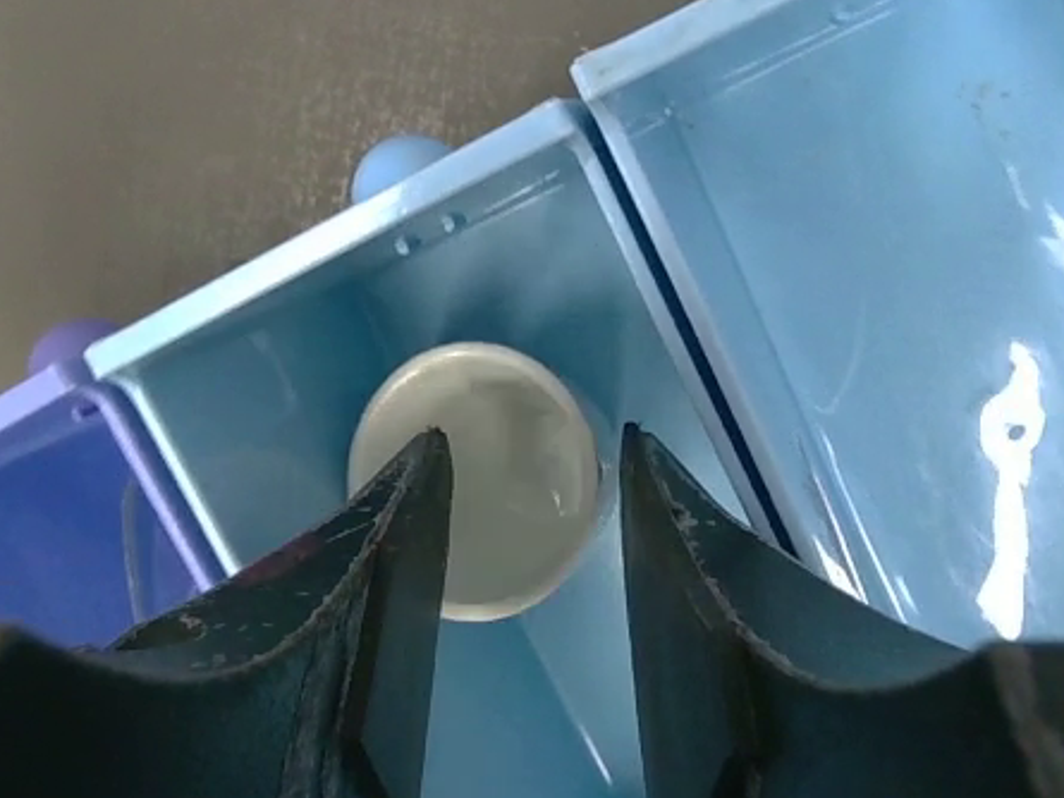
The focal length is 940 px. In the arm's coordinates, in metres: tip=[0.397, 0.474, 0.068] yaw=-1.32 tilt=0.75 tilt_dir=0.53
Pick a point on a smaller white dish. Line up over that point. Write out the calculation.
Smaller white dish: at (520, 436)
Where the gripper would land: (541, 447)
Error right in the image ≈ -0.004 m
Error up in the image ≈ 0.002 m
Image right, in the arm's axes = (cos(yaw), sin(yaw)) = (cos(-1.32), sin(-1.32)) = (0.248, -0.969)
Image up, in the arm's axes = (-sin(yaw), cos(yaw)) = (0.969, 0.248)
Move = error right × image right + error up × image up = -0.004 × (0.248, -0.969) + 0.002 × (0.969, 0.248) = (0.001, 0.004) m
Target = tip + move = (0.397, 0.474) + (0.001, 0.004) = (0.398, 0.478) m
Distance to move = √(0.001² + 0.004²) = 0.004 m
Lined up before the move (within 0.02 m)? 0.004 < 0.02, so yes
